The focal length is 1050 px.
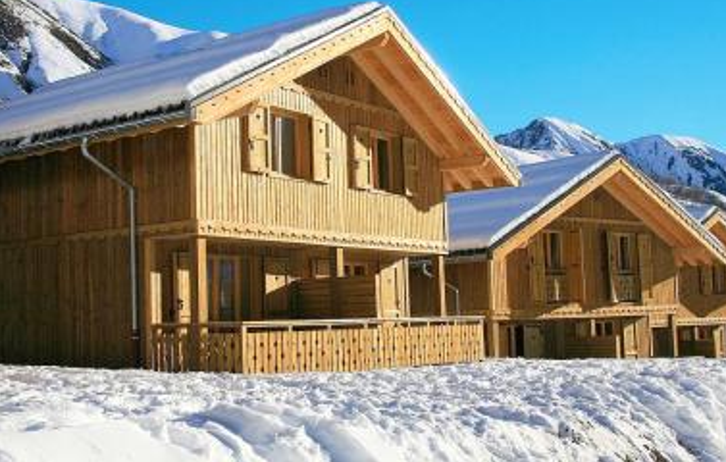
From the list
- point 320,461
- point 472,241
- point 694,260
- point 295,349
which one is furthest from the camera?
point 694,260

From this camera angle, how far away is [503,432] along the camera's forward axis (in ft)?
30.8

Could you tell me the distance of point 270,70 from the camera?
16780mm

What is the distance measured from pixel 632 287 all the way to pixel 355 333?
605 inches

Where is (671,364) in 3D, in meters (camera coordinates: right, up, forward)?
(5.58, -2.43, 19.46)

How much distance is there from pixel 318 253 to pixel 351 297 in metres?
1.93

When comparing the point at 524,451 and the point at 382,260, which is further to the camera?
the point at 382,260

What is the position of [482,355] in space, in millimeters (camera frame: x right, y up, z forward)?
(2367, -2471, 21112)

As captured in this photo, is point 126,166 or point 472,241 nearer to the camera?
point 126,166

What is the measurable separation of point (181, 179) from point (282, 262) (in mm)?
4502

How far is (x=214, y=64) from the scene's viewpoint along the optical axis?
16.4m

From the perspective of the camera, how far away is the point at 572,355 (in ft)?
97.7

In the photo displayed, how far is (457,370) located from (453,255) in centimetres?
953

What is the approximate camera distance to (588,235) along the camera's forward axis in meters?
29.8

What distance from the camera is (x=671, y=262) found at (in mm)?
32469

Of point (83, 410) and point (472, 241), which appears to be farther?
point (472, 241)

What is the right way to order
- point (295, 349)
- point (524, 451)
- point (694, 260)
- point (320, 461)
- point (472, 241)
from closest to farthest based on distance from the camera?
point (320, 461)
point (524, 451)
point (295, 349)
point (472, 241)
point (694, 260)

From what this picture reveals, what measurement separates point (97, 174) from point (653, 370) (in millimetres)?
9628

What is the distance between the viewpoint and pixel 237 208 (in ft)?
56.3

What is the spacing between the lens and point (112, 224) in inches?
679

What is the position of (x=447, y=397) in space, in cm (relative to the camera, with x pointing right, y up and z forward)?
(92, -182, 1156)

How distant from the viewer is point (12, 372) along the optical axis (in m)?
14.4

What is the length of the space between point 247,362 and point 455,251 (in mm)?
11276
